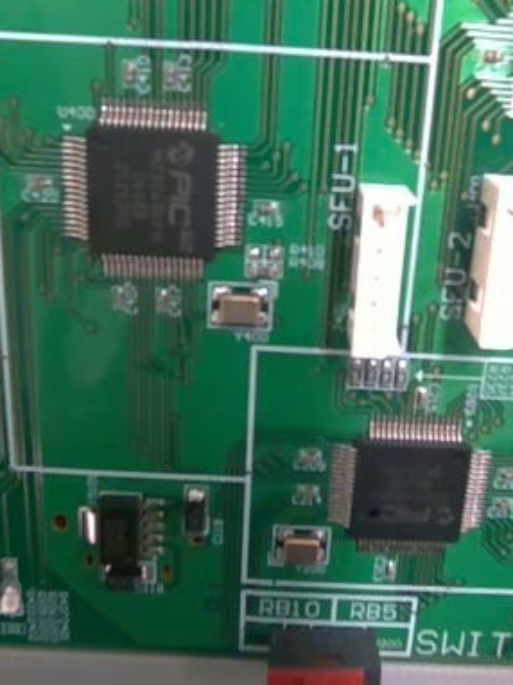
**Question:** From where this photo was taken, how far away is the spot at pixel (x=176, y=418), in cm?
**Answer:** 6.2 cm

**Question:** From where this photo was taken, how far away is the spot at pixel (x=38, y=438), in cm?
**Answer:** 6.4 cm

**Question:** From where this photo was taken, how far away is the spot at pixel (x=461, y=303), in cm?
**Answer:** 5.7 cm

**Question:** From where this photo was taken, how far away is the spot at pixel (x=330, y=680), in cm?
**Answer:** 6.5 cm

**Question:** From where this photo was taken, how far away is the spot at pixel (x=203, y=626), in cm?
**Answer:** 7.1 cm

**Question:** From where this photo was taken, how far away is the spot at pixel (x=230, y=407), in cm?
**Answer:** 6.2 cm

